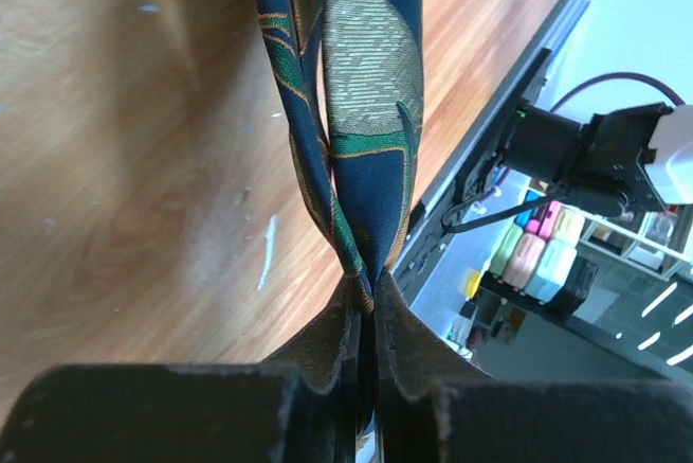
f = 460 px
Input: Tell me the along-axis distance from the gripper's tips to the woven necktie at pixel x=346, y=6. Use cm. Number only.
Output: 2.1
